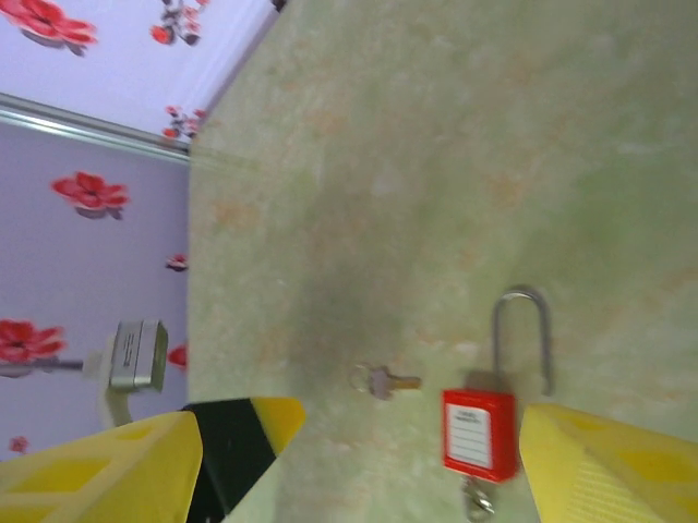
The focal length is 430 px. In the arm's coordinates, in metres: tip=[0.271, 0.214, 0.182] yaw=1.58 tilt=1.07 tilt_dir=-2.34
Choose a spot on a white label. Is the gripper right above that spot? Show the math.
White label: at (469, 424)
Where the gripper would land: (653, 386)
Gap right in the picture ~ -0.087 m
Gap up in the picture ~ -0.022 m
Picture right, in the arm's axes = (cos(yaw), sin(yaw)) = (cos(1.58), sin(1.58)) = (-0.009, 1.000)
Picture up, in the arm's axes = (-sin(yaw), cos(yaw)) = (-1.000, -0.009)
Move = gap right * picture right + gap up * picture up = -0.087 * (-0.009, 1.000) + (-0.022) * (-1.000, -0.009) = (0.023, -0.087) m
Target = tip + move = (0.271, 0.214) + (0.023, -0.087) = (0.294, 0.127) m
Distance to move = sqrt(0.023**2 + (-0.087)**2) = 0.090 m
Lined up (within 0.02 m)? 0.090 >= 0.02, so no
